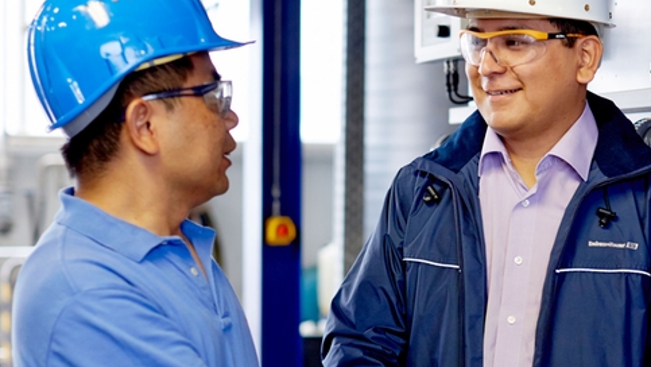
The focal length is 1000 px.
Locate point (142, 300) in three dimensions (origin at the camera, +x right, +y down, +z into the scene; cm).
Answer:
(-21, 13, 113)

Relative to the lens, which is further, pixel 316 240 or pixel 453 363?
pixel 316 240

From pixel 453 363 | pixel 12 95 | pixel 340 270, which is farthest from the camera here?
pixel 12 95

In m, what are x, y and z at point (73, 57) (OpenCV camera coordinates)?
(-0.31, -0.16, 1.25)

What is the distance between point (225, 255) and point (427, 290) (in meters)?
4.30

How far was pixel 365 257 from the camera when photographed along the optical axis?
1765mm

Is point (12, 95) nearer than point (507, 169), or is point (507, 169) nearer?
point (507, 169)

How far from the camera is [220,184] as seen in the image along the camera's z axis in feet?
4.36

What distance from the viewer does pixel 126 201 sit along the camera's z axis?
49.0 inches

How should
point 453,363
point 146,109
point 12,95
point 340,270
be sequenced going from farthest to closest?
1. point 12,95
2. point 340,270
3. point 453,363
4. point 146,109

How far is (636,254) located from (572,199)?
13 cm

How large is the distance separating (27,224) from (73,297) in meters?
4.74

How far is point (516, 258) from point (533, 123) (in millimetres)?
226

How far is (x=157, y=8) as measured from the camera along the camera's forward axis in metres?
1.27

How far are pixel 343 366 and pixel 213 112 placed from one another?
23.3 inches

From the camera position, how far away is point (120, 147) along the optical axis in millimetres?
1242

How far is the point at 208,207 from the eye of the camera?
5614 mm

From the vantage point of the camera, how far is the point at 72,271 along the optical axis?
1.12 m

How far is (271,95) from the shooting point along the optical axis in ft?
12.5

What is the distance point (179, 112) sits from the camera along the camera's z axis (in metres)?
1.25

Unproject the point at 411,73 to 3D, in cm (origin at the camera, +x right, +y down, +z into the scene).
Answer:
(29, -37, 333)

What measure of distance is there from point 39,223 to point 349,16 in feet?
9.16

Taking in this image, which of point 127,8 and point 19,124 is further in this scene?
point 19,124
